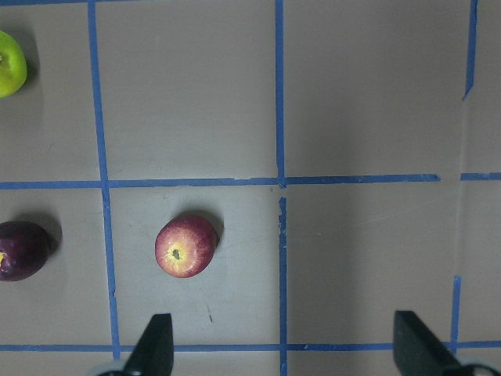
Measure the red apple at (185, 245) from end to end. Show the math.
Physical size ≈ 8.0 cm
Opposite edges: (163, 268), (209, 222)
Apparent size = √((209 − 163)² + (268 − 222)²) = 65 px
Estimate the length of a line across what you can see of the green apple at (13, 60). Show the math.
Physical size ≈ 6.3 cm
Opposite edges: (13, 39), (13, 92)
Apparent size = 92 − 39 = 53 px
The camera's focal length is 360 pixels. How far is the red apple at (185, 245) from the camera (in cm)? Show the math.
Distance = focal length × physical size ÷ apparent size = 360 × 8.0 ÷ 65 = 44.3 cm
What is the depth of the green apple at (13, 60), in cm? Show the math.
Distance = focal length × physical size ÷ apparent size = 360 × 6.3 ÷ 53 = 42.8 cm
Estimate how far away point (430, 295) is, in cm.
50.3
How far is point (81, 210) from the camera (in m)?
0.498
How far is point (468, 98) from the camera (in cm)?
46.7
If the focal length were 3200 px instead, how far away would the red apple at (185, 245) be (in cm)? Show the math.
Distance = focal length × physical size ÷ apparent size = 3200 × 8.0 ÷ 65 = 393.8 cm
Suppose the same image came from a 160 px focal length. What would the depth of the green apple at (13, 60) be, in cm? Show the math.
Distance = focal length × physical size ÷ apparent size = 160 × 6.3 ÷ 53 = 19.0 cm
